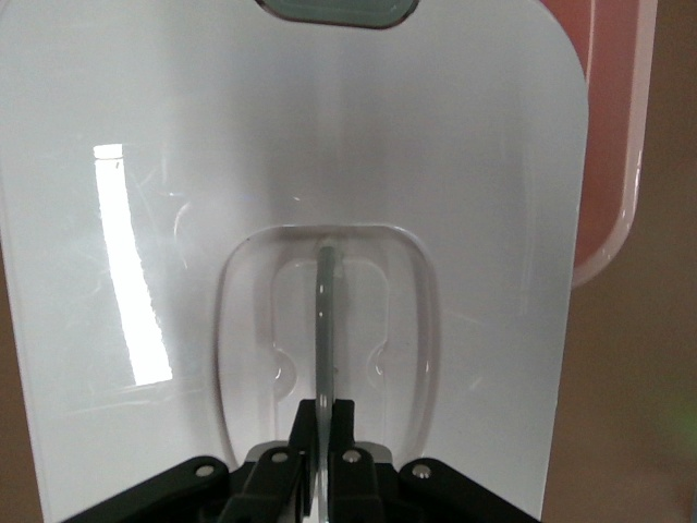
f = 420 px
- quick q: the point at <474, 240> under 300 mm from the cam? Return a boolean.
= true
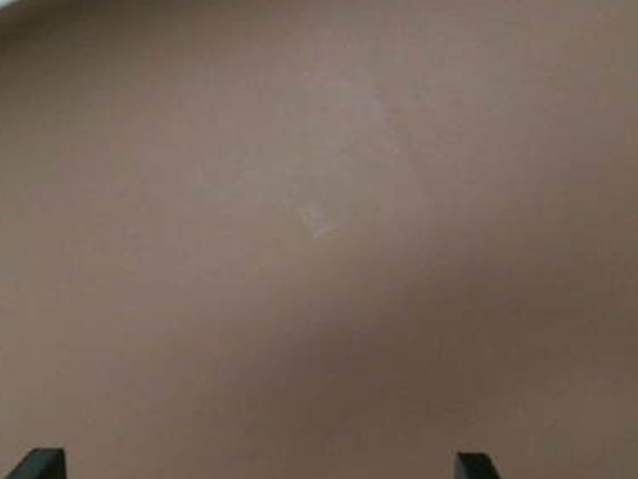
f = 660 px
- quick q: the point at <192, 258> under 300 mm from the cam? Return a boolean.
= false
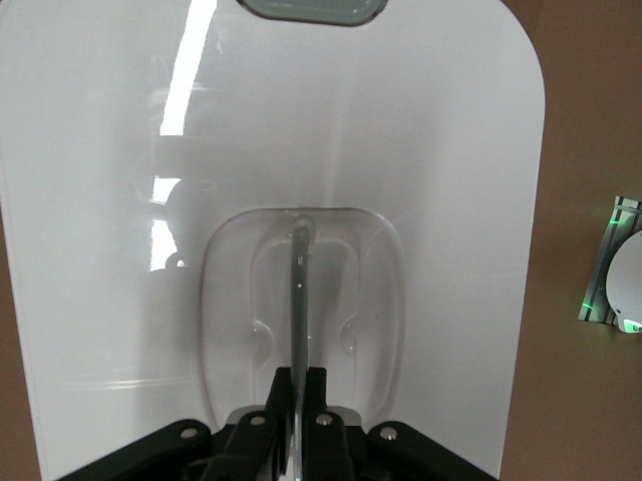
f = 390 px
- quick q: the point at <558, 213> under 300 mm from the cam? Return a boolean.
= false
